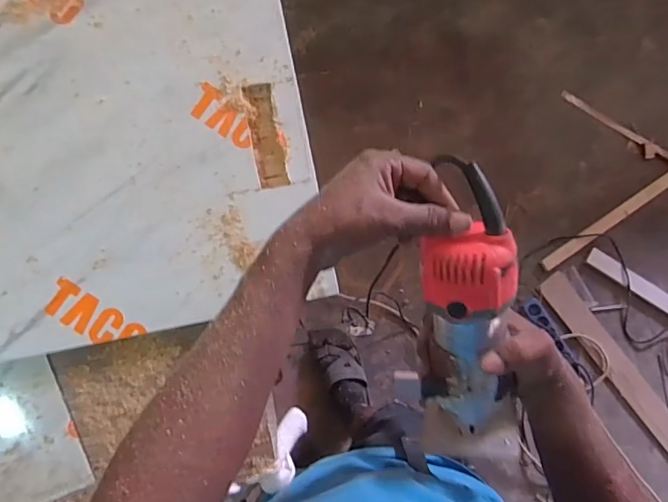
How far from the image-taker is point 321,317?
143.7 centimetres

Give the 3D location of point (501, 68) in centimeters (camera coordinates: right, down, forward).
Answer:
(50.6, -54.5, 153.9)

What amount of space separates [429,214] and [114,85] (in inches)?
16.73

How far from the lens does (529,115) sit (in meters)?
1.52

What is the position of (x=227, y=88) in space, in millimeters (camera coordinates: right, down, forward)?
(-123, -189, 620)

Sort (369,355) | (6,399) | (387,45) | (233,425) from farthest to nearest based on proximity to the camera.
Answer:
(387,45)
(369,355)
(6,399)
(233,425)

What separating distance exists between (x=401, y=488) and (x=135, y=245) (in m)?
0.39

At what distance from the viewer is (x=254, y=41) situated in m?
0.63

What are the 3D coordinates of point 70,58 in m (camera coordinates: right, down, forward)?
(-0.296, -0.216, 0.614)

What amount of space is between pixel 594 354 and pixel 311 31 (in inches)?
50.95

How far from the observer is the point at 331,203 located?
0.38 m

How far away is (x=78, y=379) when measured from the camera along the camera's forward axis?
0.59 m

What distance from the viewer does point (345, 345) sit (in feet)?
4.68

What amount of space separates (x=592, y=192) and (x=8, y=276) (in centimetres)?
147.2

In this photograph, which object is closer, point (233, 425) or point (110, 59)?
point (233, 425)

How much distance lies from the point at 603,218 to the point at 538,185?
22.8 cm

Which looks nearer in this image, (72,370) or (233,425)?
(233,425)

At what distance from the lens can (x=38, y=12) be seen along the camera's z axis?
0.62 metres

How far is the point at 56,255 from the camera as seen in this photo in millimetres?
585

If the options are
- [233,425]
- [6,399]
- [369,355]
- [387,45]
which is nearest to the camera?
[233,425]

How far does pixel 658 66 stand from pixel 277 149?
1.57 metres

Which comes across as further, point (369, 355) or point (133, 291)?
point (369, 355)

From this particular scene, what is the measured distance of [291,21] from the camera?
1540 millimetres
